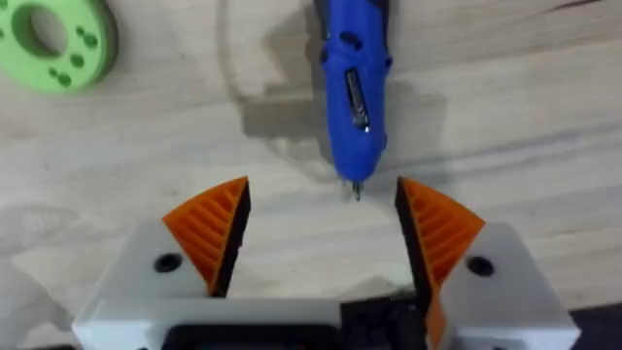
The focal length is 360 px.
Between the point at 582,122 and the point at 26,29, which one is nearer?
the point at 26,29

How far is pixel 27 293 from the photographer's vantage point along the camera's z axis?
38.3 cm

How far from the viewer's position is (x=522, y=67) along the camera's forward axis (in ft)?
1.007

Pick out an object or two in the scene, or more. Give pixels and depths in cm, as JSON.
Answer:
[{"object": "screwdriver", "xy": [355, 87], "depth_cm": 26.4}]

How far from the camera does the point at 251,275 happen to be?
1.271 ft

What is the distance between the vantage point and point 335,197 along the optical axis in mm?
352

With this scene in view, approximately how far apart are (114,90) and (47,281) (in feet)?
0.764

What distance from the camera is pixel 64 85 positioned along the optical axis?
0.903 ft

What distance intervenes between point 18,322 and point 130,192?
226mm

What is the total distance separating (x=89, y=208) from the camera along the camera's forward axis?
1.127ft

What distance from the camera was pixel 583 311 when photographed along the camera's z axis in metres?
0.426

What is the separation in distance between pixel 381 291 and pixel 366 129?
0.707 feet

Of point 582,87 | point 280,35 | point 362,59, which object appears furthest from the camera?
point 582,87

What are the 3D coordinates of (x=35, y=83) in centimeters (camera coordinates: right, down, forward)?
(-21.5, -6.6, 27.3)

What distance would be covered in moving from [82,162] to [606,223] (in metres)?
0.531

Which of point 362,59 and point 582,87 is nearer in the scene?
point 362,59

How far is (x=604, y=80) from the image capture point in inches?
12.41

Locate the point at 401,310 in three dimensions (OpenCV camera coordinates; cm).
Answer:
(9.6, 15.7, 39.5)
